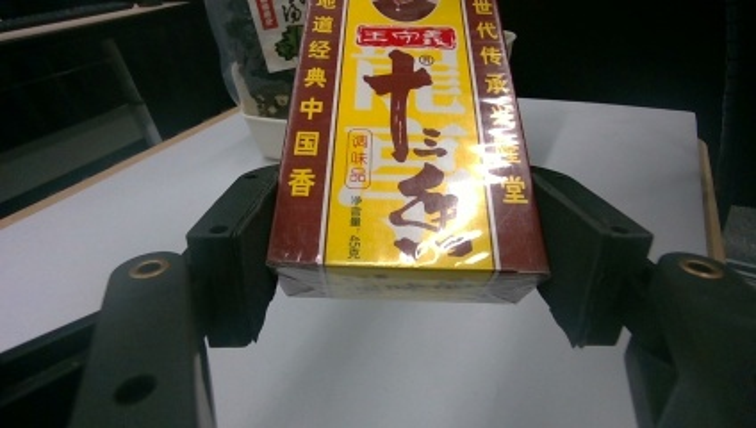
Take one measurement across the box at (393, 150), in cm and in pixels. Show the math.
Real size: about 5.3 cm
Opposite edges: (284, 150), (525, 150)
Size in pixels = 525 - 284 = 241 px
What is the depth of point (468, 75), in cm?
9.5
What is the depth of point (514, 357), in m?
0.186
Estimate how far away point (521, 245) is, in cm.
7.5
